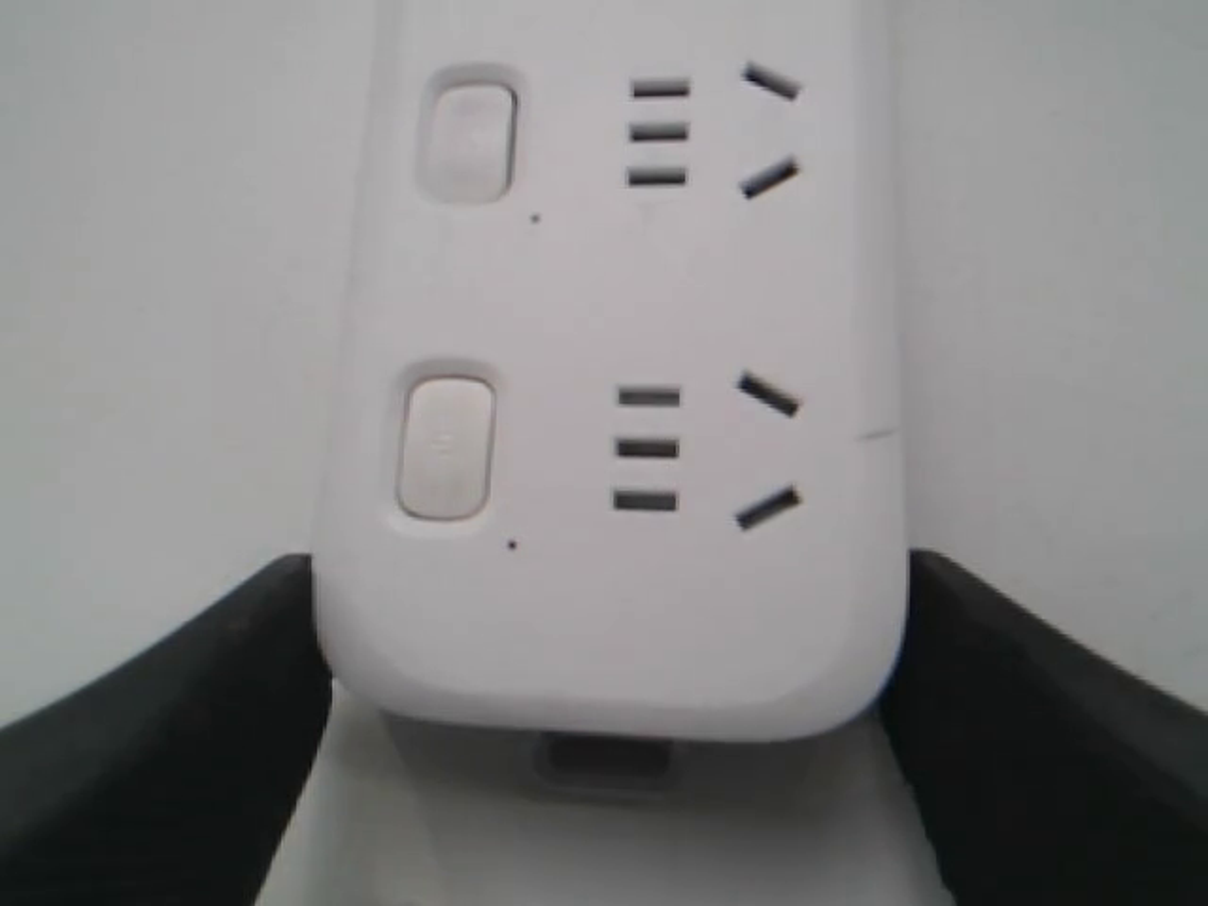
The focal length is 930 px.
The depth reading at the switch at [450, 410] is 4 in.
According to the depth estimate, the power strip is 4 in from the camera.
